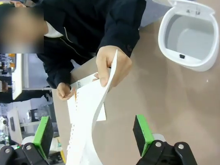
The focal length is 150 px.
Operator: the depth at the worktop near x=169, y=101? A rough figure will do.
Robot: 0.42 metres
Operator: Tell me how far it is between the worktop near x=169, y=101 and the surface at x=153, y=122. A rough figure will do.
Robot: 0.09 metres
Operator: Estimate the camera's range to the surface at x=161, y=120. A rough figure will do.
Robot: 0.44 metres
